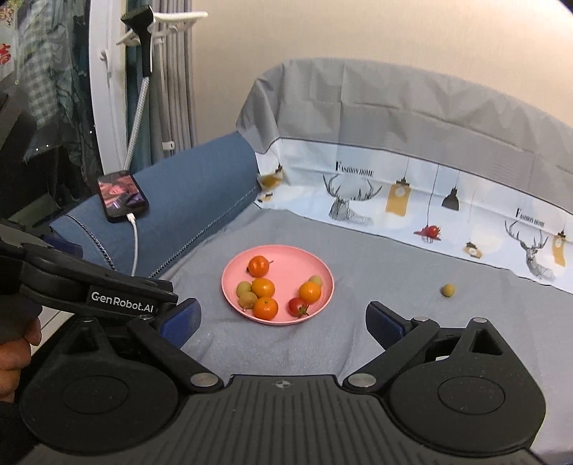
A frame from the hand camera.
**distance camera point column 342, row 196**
0.776 meters

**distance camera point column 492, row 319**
0.406 meters

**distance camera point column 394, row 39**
0.643 meters

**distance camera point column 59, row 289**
0.084 meters

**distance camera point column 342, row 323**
0.424 meters

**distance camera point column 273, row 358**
0.366 meters

